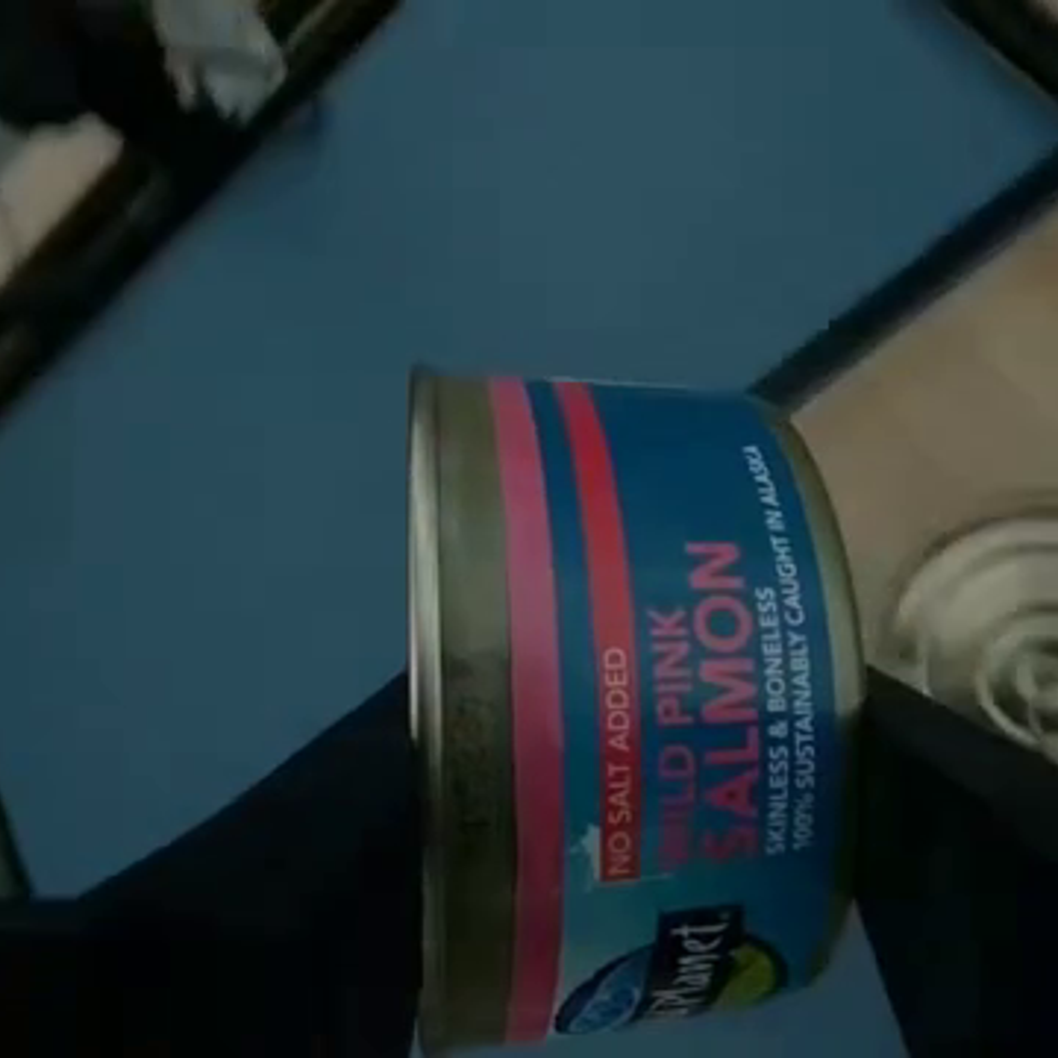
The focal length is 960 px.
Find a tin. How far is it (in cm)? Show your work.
Position in the image: (636, 627)
Endpoints: (412, 711), (856, 703)
Apparent span = sqrt((856 - 412)**2 + (711 - 703)**2) = 444 px
Actual span ~ 4.2 cm
Distance = focal length * actual span / apparent span = 960 * 4.2 / 444 = 9.1 cm
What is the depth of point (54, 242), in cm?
68.6
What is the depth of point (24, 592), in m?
0.664
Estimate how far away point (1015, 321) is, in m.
0.277
